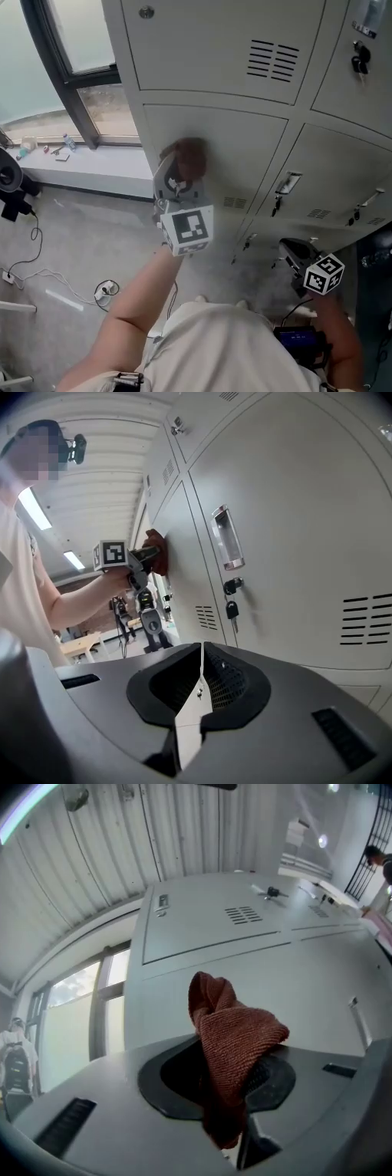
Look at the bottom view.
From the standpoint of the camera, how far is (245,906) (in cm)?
23.4

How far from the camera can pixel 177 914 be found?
0.246 metres

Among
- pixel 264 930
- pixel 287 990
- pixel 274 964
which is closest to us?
pixel 287 990

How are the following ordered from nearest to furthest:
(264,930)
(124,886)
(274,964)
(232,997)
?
(232,997) < (274,964) < (264,930) < (124,886)

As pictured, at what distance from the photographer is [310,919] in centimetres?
19.5

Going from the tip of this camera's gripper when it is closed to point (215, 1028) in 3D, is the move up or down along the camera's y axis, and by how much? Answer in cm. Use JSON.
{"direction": "up", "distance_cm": 1.9}

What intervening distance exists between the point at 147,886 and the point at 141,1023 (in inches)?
65.16

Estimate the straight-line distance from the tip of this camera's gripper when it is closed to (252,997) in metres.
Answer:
0.063

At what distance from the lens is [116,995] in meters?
1.075

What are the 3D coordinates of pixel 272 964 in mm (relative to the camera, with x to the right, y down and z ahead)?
(115, -24, 151)

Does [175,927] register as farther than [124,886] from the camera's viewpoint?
No

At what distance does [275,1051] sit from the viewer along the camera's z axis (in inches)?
2.27

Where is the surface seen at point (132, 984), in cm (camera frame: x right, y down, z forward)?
(-9.9, 0.8, 17.0)

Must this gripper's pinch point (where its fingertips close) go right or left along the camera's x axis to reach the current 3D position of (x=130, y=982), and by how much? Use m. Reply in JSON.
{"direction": "left", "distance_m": 0.125}

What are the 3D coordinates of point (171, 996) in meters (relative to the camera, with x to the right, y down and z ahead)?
(-0.032, 0.022, 0.152)

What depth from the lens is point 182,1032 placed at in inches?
5.04

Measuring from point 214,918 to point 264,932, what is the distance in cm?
10.4

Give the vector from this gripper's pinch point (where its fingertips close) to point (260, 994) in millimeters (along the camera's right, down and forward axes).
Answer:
(61, -34, 25)

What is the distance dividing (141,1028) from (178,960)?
11.0 centimetres

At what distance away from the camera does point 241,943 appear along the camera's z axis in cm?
17.8

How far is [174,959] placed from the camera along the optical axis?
18.1cm

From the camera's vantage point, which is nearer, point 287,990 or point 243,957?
point 287,990

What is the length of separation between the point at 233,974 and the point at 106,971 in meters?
1.590

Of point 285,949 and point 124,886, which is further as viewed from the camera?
point 124,886

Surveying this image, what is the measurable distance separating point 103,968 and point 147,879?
117.3 cm

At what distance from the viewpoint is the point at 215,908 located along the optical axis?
0.241 meters

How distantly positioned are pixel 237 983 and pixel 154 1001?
0.113 m
